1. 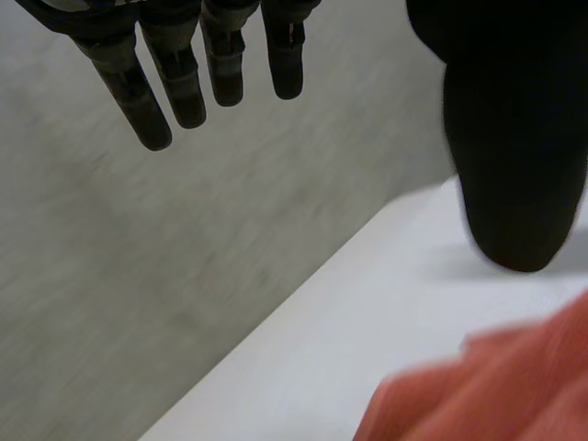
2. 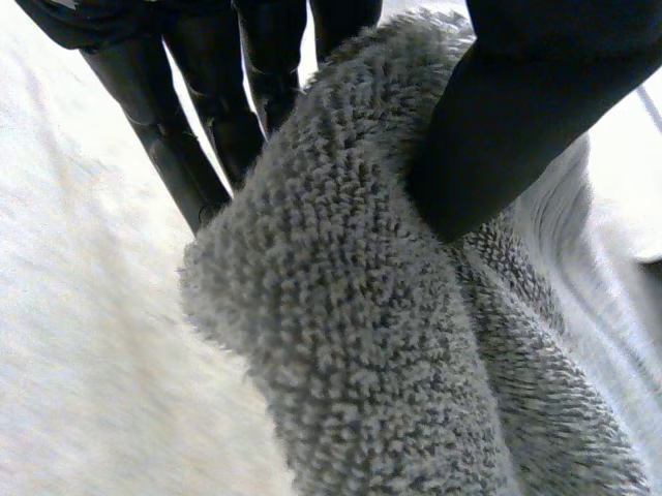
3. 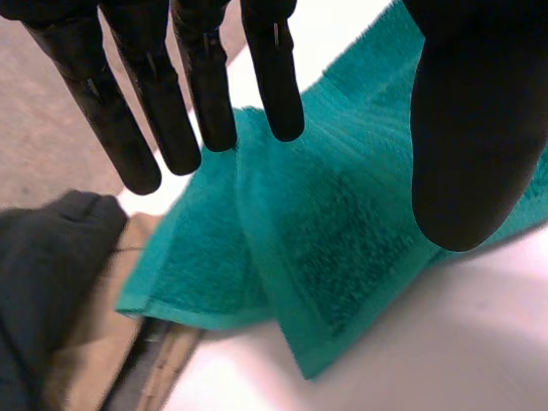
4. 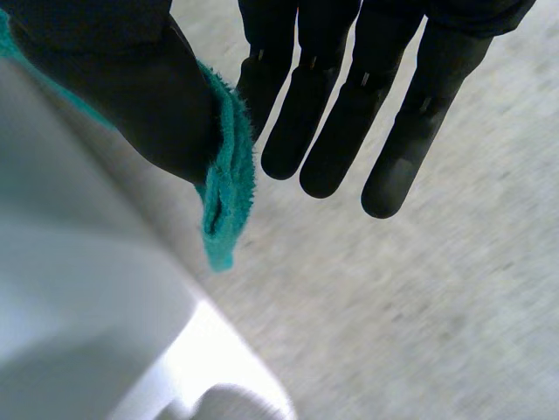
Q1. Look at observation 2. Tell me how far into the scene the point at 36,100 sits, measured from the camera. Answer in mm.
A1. Looking through the camera, the point at 36,100 is about 609 millimeters away.

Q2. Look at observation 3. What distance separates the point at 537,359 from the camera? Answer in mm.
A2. Along the camera's viewing axis, the point at 537,359 is 109 millimeters out.

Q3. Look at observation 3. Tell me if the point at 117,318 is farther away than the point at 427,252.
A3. yes

